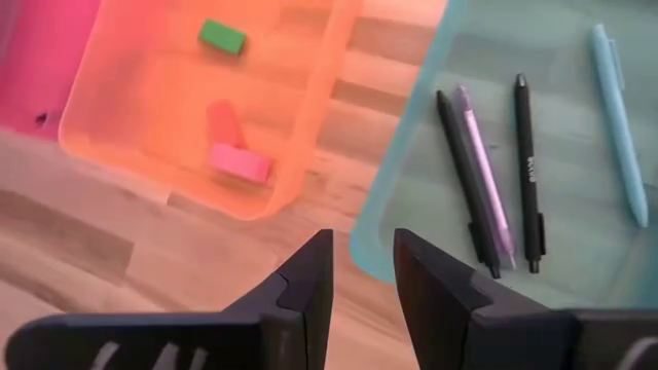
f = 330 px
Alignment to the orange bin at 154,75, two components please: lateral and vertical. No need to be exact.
186 mm to the left, 43 mm up.

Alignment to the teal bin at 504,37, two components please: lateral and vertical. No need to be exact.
121 mm to the right, 74 mm up.

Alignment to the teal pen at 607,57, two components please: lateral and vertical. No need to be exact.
187 mm to the right, 59 mm up.

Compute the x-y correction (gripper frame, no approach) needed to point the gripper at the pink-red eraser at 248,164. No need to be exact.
84 mm to the left, 27 mm down.

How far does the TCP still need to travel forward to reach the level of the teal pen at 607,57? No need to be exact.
162 mm.

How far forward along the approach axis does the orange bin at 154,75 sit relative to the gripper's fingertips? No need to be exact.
240 mm.

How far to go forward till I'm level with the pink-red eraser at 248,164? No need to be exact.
173 mm.

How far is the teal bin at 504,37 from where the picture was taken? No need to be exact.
258 mm.

